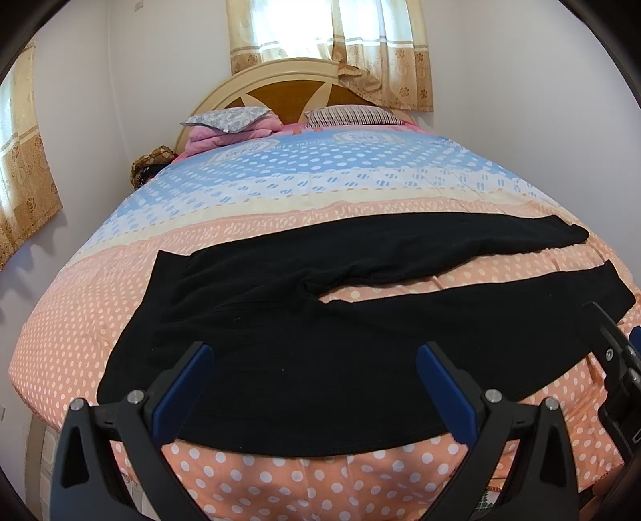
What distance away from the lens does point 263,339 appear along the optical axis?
0.233 m

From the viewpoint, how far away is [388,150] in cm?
77.4

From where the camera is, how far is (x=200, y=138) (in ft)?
3.822

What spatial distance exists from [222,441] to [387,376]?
0.150 metres

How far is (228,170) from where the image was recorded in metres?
0.750

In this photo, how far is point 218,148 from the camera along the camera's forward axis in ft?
3.796

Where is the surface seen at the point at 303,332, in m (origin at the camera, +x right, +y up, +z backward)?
(-0.010, -0.056, -0.236)

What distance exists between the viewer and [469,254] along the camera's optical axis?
0.264 m

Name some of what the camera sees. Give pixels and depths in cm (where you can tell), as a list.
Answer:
- black pants (341, 321): 23.9 cm
- bed (281, 489)

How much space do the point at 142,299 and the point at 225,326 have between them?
157 mm

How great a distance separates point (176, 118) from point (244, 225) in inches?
69.98

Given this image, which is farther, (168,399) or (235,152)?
(235,152)

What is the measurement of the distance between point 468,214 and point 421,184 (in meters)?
0.180

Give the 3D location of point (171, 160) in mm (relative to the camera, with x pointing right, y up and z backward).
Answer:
(-998, 800, -1378)

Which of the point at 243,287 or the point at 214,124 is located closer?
the point at 243,287

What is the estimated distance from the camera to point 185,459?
14.7 cm

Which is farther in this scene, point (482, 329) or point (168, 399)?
point (482, 329)

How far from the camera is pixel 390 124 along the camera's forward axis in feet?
4.247
